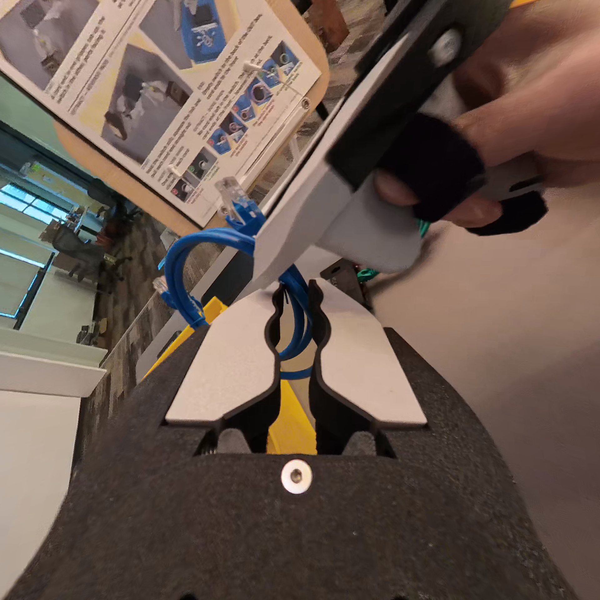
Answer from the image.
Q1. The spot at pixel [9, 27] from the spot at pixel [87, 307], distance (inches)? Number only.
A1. 190.3

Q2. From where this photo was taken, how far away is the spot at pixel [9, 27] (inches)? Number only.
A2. 11.5

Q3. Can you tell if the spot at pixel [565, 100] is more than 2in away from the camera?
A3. yes

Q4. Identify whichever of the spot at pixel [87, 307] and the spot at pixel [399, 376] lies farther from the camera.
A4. spot at pixel [87, 307]

